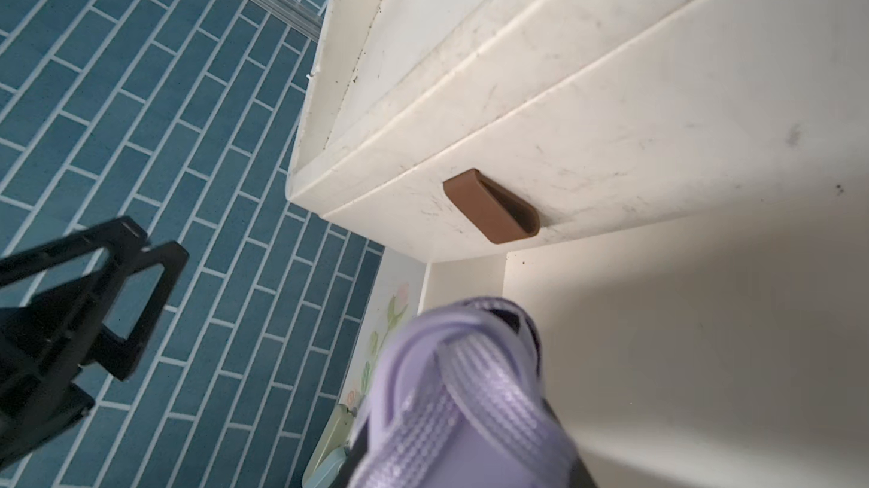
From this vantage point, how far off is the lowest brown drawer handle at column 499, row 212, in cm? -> 14.9 centimetres
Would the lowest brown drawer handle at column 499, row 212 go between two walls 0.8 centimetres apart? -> no
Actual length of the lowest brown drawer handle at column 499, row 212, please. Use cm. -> 3.5 centimetres
